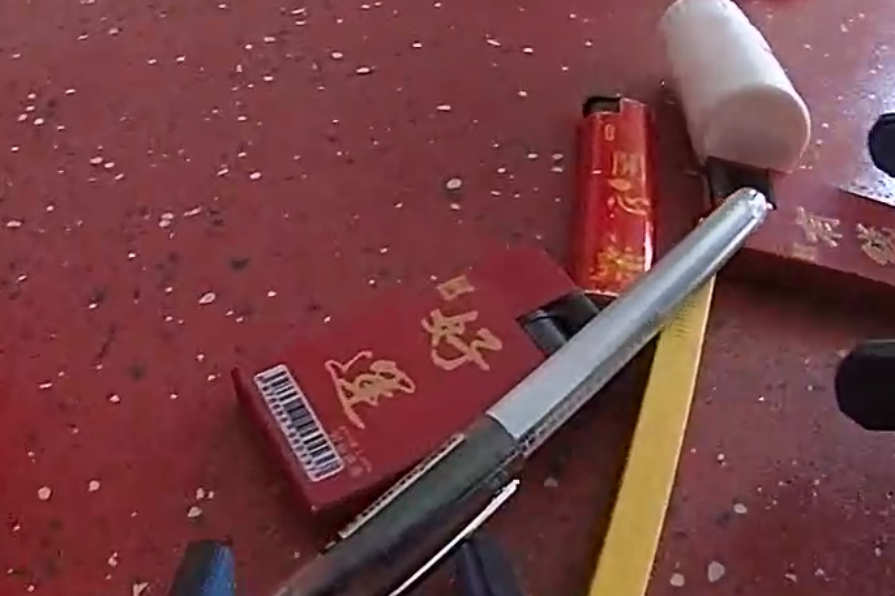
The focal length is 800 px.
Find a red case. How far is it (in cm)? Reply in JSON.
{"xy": [372, 394], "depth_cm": 14.1}
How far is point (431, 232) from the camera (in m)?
0.181
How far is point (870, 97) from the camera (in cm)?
22.6
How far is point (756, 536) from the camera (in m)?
0.132
